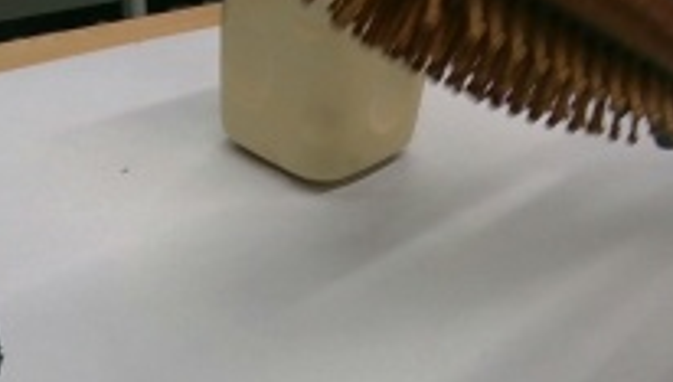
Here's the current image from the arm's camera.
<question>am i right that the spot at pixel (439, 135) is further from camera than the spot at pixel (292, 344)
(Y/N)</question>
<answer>Y.</answer>
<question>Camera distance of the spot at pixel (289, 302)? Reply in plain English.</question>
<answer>26.8 centimeters from the camera.</answer>
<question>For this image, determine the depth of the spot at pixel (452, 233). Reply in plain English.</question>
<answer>Close to 32.3 centimeters.</answer>
